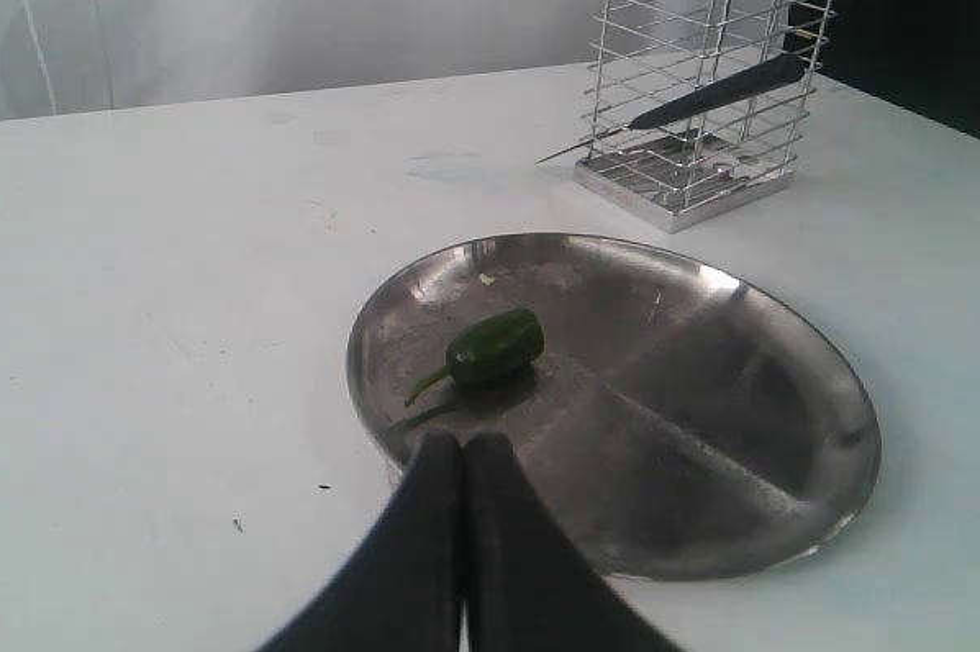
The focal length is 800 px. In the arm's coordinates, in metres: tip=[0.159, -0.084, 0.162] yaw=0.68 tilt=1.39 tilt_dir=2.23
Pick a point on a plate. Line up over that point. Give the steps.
Plate: pixel (702, 444)
Where the gripper would land: below the image
Offset right in the image ≈ 0.128 m
Offset up in the image ≈ 0.192 m
Image right, in the arm's axes = (cos(yaw), sin(yaw)) = (cos(0.68), sin(0.68)) = (0.778, 0.629)
Image up, in the arm's axes = (-sin(yaw), cos(yaw)) = (-0.629, 0.778)
Move = offset right × image right + offset up × image up = 0.128 × (0.778, 0.629) + 0.192 × (-0.629, 0.778) = (-0.021, 0.230) m
Target = tip + move = (0.159, -0.084) + (-0.021, 0.230) = (0.138, 0.146) m
Length of the move = √((-0.021)² + 0.230²) = 0.231 m
Lined up before the move (within 0.02 m)? 0.231 ≥ 0.02, so no
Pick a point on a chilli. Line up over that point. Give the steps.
Chilli: pixel (492, 348)
Where the gripper would land: below the image
Offset right in the image ≈ 0.032 m
Offset up in the image ≈ 0.232 m
Image right, in the arm's axes = (cos(yaw), sin(yaw)) = (cos(0.68), sin(0.68)) = (0.778, 0.629)
Image up, in the arm's axes = (-sin(yaw), cos(yaw)) = (-0.629, 0.778)
Move = offset right × image right + offset up × image up = 0.032 × (0.778, 0.629) + 0.232 × (-0.629, 0.778) = (-0.121, 0.201) m
Target = tip + move = (0.159, -0.084) + (-0.121, 0.201) = (0.038, 0.117) m
Length of the move = √((-0.121)² + 0.201²) = 0.235 m
Lined up before the move (within 0.02 m)? 0.235 ≥ 0.02, so no
